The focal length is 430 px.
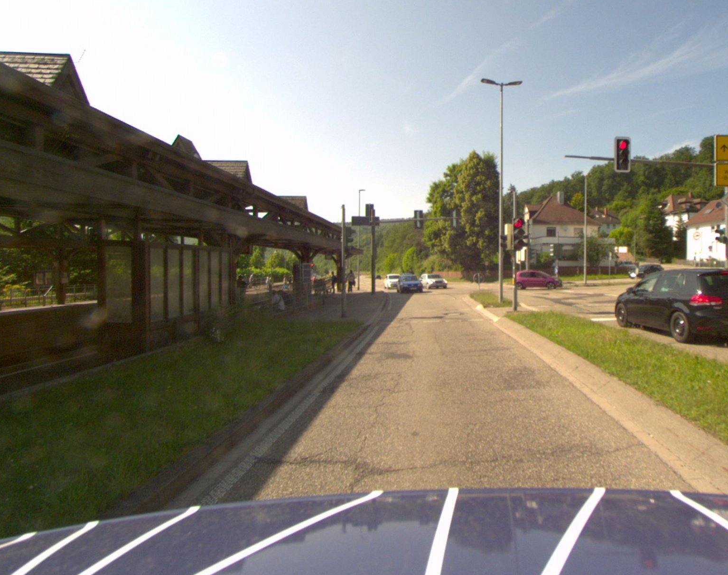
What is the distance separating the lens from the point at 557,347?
7.53m

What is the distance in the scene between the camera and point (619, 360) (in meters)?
6.11

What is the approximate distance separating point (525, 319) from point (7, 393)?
1067cm

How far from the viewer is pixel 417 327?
13.0 m

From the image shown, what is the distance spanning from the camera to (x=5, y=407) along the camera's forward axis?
790 cm

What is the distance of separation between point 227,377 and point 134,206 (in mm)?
3436

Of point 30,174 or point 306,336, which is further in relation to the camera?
point 306,336

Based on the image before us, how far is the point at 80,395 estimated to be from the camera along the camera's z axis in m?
6.32

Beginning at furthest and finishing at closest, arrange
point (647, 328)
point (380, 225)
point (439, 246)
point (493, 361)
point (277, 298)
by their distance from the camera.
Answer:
point (439, 246) → point (380, 225) → point (277, 298) → point (647, 328) → point (493, 361)

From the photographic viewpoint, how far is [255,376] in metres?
7.06

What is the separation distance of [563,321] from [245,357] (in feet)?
24.6

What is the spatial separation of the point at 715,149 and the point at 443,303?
43.8 ft

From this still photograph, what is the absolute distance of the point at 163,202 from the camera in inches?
359

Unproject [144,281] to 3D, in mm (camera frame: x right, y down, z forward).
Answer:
(-4025, -138, 9426)

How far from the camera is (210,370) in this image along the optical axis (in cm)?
783

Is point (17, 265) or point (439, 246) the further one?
point (439, 246)

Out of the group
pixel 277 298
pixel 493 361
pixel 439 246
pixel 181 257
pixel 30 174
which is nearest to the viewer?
pixel 30 174

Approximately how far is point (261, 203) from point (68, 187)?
1436 centimetres

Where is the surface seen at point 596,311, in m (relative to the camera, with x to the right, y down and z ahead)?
(8.66, 0.93, 14.56)

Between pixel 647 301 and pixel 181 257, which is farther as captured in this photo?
pixel 181 257

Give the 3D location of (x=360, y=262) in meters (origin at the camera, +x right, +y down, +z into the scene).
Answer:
(0.26, -2.32, 40.67)

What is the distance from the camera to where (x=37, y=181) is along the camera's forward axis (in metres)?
6.41

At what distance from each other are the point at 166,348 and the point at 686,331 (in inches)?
411
